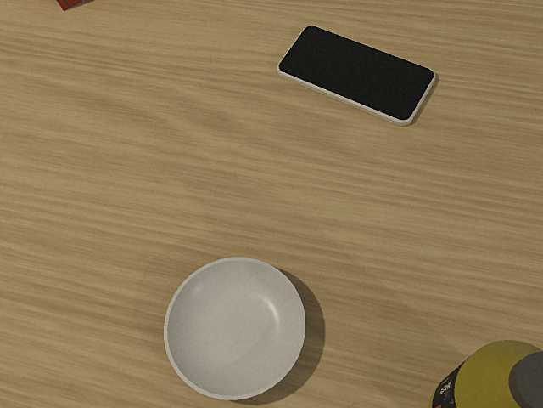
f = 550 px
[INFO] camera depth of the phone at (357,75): 0.558 m
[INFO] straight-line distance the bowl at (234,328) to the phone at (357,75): 0.281 m
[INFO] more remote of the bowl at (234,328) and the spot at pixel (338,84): The spot at pixel (338,84)
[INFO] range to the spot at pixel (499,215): 0.484 m
